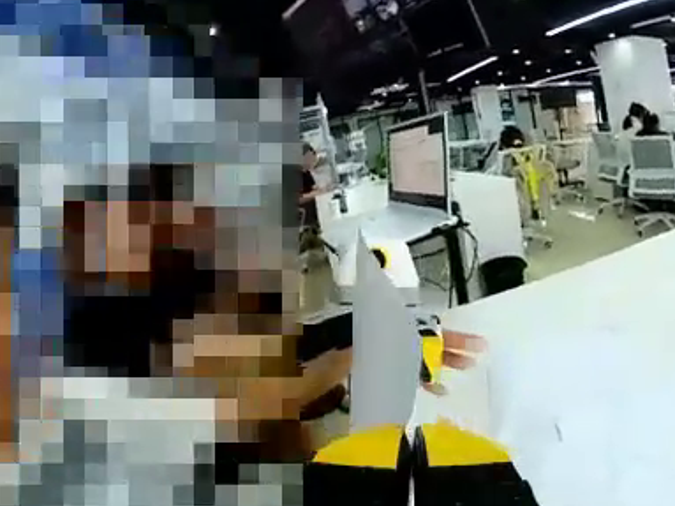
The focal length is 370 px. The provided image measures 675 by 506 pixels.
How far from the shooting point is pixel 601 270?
2.148 feet

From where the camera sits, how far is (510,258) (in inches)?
81.25

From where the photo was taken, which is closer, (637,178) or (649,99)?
(637,178)

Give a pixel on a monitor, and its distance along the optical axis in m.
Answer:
[418, 161], 0.895 m

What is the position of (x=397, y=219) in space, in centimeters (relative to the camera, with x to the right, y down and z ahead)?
(15.1, -8.6, 93.2)

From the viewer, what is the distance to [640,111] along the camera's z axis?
2306 millimetres

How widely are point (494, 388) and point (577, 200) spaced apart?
4.374 metres

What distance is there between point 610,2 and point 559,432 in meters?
5.160

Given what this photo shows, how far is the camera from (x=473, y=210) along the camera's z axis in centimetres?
208.6

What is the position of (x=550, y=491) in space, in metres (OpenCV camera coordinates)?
(0.197, 0.239, 0.264)

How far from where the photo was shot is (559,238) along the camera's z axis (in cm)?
280.4

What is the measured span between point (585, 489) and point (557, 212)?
400.3 cm

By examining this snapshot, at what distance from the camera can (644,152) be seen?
7.151ft

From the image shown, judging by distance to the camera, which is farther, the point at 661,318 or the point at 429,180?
the point at 429,180

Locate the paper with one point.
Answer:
(383, 341)

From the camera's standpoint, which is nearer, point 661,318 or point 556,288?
point 661,318

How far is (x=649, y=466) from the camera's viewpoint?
226 millimetres

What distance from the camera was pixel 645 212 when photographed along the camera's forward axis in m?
2.641

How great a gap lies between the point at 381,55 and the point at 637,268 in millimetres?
778
